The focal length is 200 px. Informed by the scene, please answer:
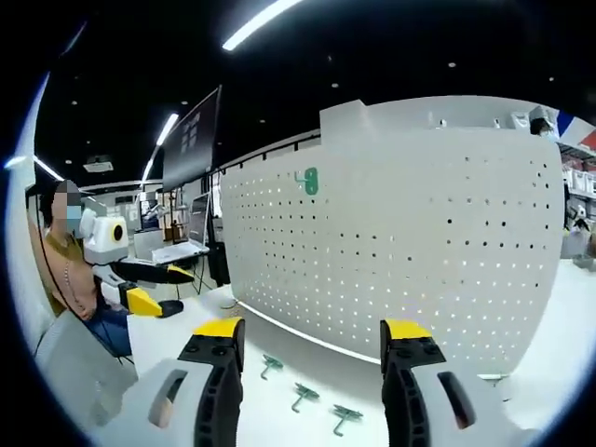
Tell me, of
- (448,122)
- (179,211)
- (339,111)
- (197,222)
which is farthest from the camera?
(179,211)

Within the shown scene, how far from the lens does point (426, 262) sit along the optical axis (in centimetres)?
22.0

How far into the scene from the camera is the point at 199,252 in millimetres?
728

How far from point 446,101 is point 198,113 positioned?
9.463 feet

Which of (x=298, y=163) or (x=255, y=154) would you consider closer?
(x=298, y=163)

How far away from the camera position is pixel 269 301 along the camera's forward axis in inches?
17.07

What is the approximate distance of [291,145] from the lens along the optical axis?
397.5cm

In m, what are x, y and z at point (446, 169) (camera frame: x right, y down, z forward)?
(0.167, -0.072, 0.189)

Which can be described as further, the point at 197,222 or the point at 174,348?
the point at 197,222

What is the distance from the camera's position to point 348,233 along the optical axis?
0.29 meters

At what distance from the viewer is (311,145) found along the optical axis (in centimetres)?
369.7

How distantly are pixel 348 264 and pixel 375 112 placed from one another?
2.96m

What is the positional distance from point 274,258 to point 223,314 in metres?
0.25

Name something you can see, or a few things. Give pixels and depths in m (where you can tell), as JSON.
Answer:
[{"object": "seated person", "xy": [69, 269]}, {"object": "board", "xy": [392, 241], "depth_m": 0.248}]

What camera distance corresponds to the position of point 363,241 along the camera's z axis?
274 mm

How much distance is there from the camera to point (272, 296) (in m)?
0.42

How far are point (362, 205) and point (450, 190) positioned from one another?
0.12 meters

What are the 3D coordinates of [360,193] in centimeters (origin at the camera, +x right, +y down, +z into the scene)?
(7.2, -5.0, 26.7)
